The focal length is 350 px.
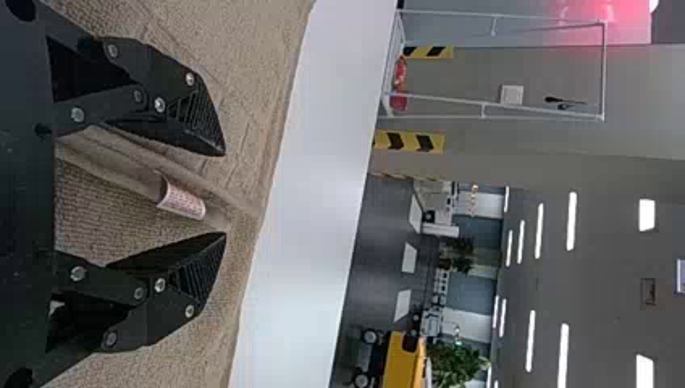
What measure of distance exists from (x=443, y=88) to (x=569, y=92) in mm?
709

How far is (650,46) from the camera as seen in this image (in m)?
1.93

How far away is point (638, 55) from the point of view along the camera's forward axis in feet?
6.37

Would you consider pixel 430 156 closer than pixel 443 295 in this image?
Yes

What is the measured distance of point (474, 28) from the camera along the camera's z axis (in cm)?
219.2

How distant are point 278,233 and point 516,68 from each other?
7.353 feet

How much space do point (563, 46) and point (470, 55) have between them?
526 millimetres

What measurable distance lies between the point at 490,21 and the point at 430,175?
113.5 centimetres

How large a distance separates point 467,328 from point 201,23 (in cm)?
1512.9

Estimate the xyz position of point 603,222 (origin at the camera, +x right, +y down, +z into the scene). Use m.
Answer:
(3.338, 0.389, 4.541)

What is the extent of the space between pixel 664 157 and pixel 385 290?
13.719 feet

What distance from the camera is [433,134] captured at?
2175mm

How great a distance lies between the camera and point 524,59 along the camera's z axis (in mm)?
2125

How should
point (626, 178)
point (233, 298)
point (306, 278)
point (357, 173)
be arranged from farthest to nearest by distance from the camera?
point (626, 178) > point (357, 173) > point (306, 278) > point (233, 298)

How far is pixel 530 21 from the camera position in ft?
6.78

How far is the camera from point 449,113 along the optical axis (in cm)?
216.1

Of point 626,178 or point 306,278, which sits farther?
point 626,178

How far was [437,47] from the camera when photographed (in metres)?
2.31

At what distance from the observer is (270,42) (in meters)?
0.27

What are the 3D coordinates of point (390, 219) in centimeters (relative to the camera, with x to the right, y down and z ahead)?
(62.1, 38.9, 516.5)

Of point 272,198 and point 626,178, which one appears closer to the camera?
point 272,198

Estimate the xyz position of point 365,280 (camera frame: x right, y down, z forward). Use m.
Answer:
(0.221, 1.079, 4.306)

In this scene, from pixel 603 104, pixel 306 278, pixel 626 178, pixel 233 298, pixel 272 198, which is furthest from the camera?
pixel 626 178
